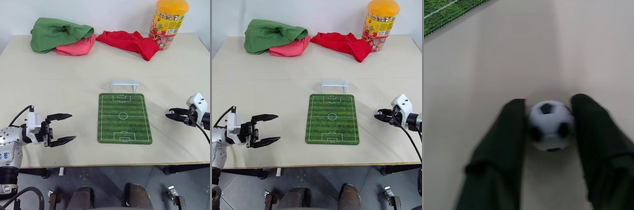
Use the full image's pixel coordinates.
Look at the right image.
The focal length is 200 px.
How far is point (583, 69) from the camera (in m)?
0.113
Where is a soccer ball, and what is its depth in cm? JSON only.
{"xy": [551, 124], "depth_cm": 8.0}
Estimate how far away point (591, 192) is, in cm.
6.8
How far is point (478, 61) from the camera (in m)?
0.110
